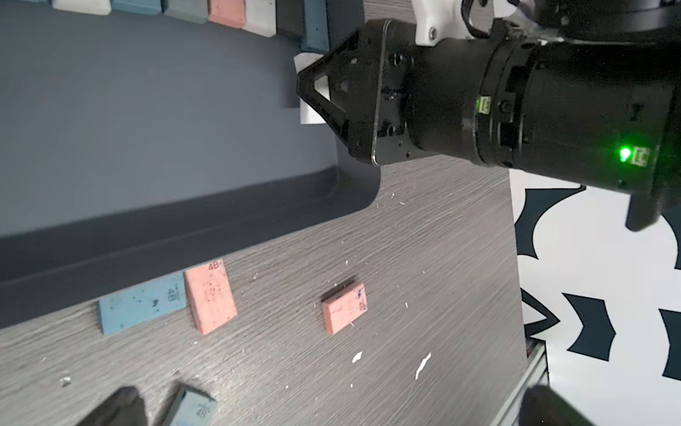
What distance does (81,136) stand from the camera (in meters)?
0.195

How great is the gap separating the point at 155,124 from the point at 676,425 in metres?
0.803

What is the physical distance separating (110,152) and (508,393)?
62.7 cm

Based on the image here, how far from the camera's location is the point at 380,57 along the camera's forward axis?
0.574 feet

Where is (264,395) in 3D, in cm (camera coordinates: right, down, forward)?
(-5.6, 12.2, 28.8)

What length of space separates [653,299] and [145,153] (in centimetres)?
69.3

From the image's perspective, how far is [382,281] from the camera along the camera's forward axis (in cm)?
38.9

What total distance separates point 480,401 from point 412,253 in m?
0.255

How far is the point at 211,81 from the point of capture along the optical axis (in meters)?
0.246

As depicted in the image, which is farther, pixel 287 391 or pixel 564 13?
pixel 287 391

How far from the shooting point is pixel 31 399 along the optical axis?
0.187 m

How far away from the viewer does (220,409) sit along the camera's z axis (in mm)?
263

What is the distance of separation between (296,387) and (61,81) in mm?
249

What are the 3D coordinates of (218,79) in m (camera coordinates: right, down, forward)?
(-0.081, -0.083, 0.250)

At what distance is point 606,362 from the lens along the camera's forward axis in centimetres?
66.0

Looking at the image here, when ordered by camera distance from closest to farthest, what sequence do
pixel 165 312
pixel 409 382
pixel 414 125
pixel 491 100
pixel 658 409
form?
pixel 491 100, pixel 414 125, pixel 165 312, pixel 409 382, pixel 658 409

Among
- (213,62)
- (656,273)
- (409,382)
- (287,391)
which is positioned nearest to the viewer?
(213,62)

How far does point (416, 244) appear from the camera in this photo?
43.3 centimetres

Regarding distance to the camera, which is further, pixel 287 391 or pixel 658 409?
pixel 658 409

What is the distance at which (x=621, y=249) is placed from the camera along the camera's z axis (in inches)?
23.67

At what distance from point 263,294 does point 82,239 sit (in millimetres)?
125

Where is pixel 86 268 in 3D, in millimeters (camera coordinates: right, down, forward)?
(-128, 26, 193)

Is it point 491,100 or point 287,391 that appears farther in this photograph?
point 287,391
